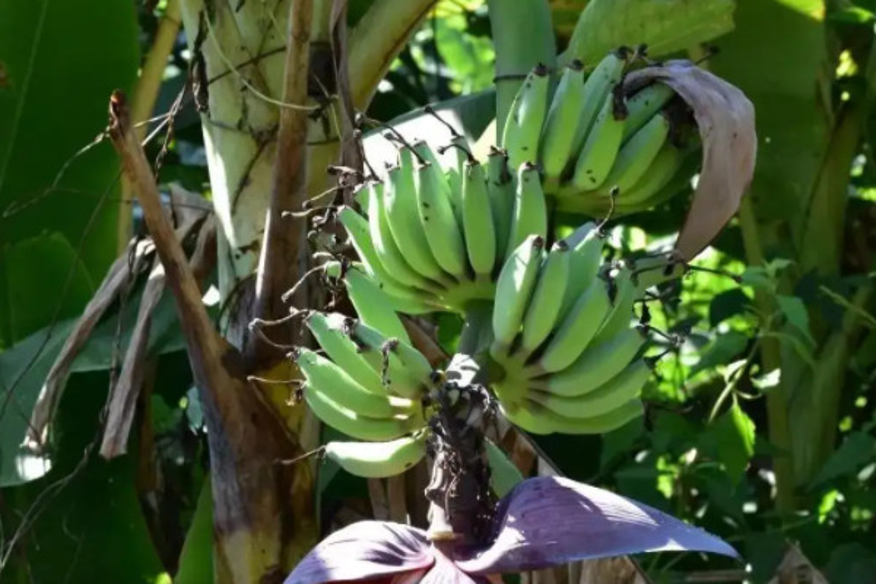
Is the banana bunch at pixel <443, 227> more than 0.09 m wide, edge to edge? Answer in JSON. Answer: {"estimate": true}
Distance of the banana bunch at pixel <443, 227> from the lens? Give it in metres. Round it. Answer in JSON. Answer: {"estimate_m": 1.7}
